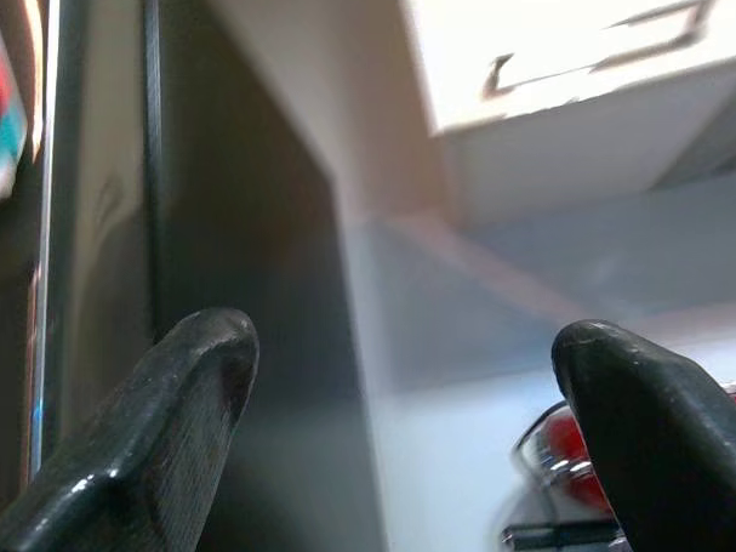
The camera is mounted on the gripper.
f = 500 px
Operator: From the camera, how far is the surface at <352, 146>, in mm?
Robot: 877 mm
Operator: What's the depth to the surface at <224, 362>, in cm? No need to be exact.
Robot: 8 cm
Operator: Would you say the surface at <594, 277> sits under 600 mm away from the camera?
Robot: no
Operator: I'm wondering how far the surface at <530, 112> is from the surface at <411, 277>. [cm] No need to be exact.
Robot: 41 cm
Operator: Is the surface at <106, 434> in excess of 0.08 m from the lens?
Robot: no
